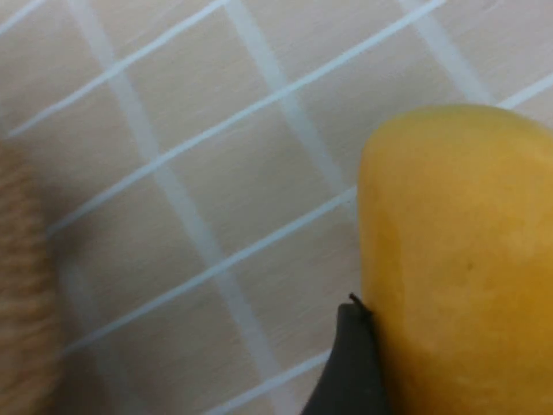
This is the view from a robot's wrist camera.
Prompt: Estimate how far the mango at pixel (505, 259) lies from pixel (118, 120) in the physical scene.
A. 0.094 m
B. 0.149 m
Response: B. 0.149 m

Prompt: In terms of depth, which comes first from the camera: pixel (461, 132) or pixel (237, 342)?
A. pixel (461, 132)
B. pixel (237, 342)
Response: A. pixel (461, 132)

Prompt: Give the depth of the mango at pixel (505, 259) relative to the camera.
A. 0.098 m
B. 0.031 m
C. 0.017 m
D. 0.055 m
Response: A. 0.098 m

